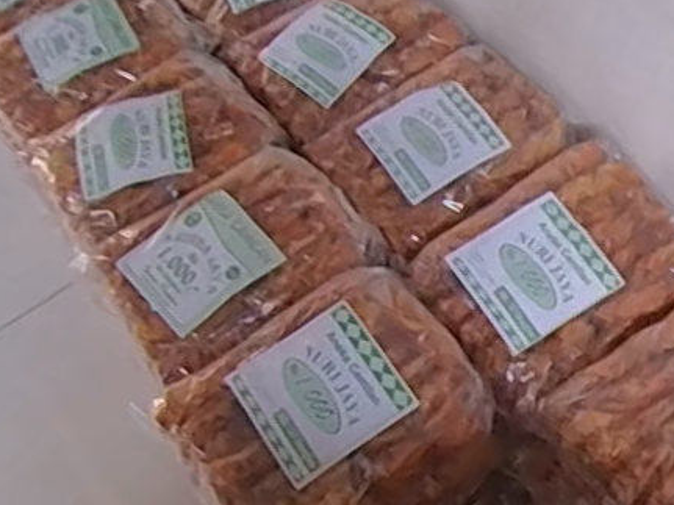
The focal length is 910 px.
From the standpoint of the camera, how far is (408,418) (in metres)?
0.614

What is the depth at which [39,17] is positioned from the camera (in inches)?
38.00

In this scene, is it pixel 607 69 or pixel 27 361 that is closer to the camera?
pixel 607 69

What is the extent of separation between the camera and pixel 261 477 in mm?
612

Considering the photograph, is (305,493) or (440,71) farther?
(440,71)

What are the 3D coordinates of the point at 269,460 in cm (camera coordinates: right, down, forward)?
(-4.4, 13.9, 61.7)

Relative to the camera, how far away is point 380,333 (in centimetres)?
64.6

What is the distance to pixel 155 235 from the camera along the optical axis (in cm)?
74.5

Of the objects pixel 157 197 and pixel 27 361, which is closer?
pixel 157 197

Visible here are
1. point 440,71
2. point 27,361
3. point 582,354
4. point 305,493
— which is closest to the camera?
point 305,493

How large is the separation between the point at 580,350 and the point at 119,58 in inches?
20.70

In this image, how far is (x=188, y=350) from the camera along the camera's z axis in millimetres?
693

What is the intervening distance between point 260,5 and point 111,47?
0.157 m

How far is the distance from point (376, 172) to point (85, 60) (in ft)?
1.060

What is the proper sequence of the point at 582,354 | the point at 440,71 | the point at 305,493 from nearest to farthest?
the point at 305,493
the point at 582,354
the point at 440,71

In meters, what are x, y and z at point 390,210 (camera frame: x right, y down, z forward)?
(0.046, -0.036, 0.768)

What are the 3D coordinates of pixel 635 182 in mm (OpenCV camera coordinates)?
(236, -56, 704)

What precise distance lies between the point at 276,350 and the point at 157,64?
0.372m

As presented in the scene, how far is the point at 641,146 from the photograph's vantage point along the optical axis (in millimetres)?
737

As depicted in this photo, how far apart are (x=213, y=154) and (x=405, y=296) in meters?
0.255

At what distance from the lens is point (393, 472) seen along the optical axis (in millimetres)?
607

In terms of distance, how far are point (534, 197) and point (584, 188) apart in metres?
0.042

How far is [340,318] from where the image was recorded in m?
0.639
